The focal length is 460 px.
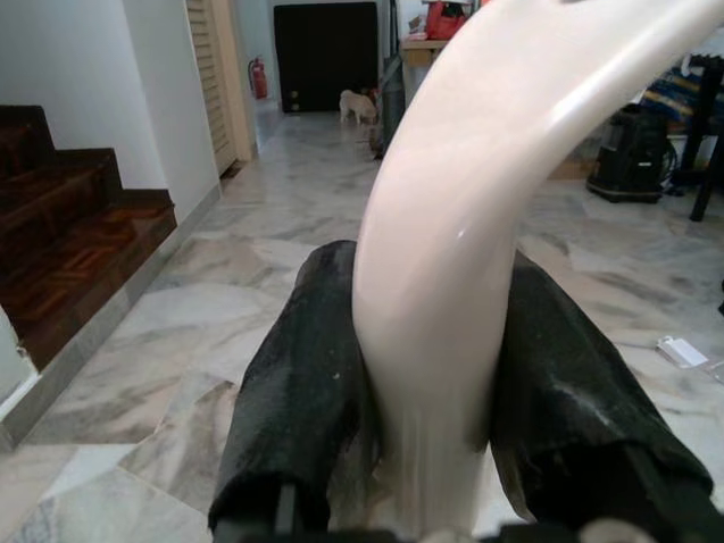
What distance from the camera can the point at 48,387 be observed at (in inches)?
44.88

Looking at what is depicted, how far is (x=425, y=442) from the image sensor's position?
0.221 ft

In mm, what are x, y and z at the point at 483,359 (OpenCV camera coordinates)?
(16, 12, 61)

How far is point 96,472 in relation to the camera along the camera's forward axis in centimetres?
98.1

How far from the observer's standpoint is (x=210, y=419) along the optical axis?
1.092 meters

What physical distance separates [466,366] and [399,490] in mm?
28

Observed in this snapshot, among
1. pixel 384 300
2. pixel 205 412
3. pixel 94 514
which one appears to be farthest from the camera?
pixel 205 412

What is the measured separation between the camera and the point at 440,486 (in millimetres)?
74

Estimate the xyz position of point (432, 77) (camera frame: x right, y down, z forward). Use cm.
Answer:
(1.0, -2.6, 6.2)

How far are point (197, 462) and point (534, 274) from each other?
107.6cm

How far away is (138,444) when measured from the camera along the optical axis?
1.038 meters

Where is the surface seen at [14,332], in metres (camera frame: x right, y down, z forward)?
(-0.791, 0.138, 1.050)

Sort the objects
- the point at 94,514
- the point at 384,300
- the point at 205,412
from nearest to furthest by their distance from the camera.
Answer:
the point at 384,300 → the point at 94,514 → the point at 205,412

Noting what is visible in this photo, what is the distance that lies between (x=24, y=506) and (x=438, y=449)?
3.859 feet

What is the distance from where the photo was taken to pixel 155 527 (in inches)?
34.41

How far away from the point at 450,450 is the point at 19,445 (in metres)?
1.308

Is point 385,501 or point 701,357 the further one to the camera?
point 701,357

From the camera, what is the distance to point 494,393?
0.067 m

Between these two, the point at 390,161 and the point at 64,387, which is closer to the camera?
the point at 390,161

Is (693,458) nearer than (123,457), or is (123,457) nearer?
(693,458)

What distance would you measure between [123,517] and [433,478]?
41.13 inches

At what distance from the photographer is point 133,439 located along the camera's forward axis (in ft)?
3.448

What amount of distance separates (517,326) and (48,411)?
53.92 inches
